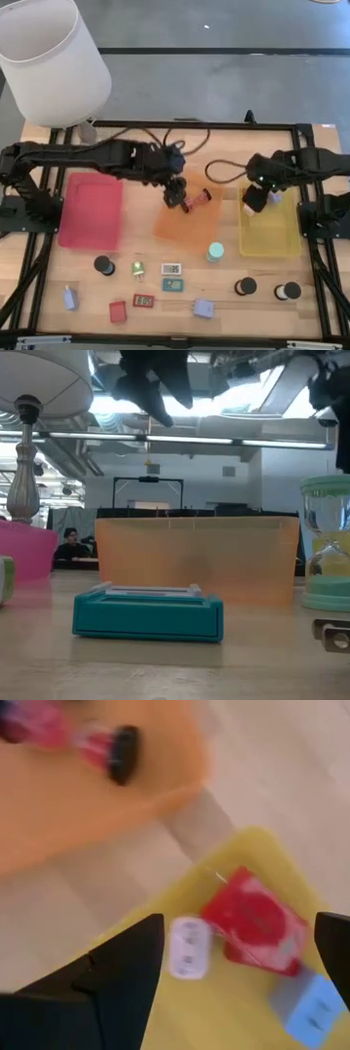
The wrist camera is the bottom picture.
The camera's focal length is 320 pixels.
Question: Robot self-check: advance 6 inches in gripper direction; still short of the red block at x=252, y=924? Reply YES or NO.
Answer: NO.

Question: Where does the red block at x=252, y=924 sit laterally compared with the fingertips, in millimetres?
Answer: Right: 15 millimetres.

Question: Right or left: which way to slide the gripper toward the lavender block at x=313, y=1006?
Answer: Right.

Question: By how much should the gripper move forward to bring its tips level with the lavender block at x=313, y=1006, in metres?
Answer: 0.070 metres.

